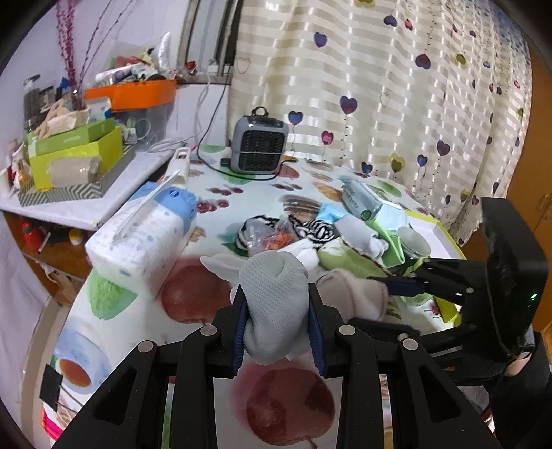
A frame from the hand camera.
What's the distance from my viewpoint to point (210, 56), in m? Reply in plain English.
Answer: The estimated depth of point (210, 56) from the camera is 0.518 meters.
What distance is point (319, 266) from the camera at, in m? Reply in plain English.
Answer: Point (319, 266) is at a depth of 0.287 meters.
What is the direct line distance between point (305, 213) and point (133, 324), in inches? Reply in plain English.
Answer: Straight-line distance, point (305, 213) to point (133, 324): 12.9 inches.
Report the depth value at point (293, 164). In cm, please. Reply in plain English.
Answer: The z-distance from the camera to point (293, 164) is 58.5 centimeters.
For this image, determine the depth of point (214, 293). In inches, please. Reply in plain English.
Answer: Relative to the camera, point (214, 293) sits at a depth of 9.1 inches.
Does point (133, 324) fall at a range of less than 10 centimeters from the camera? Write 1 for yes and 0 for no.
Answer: 0
